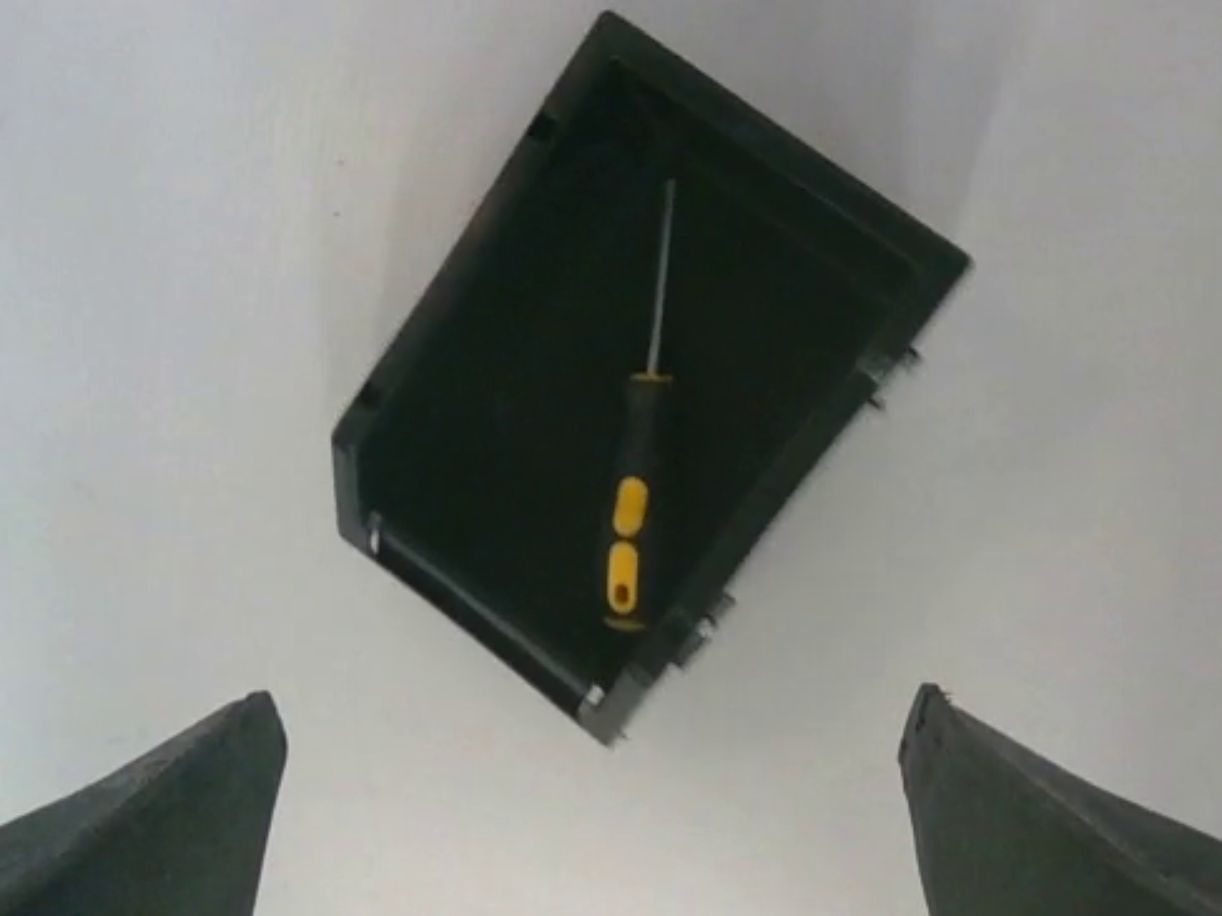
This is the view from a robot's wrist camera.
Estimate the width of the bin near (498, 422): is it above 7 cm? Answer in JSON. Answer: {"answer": true}
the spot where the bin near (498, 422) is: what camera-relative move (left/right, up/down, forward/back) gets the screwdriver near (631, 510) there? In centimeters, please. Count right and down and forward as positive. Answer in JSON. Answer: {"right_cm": -4.3, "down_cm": -3.0, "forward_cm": 1.8}
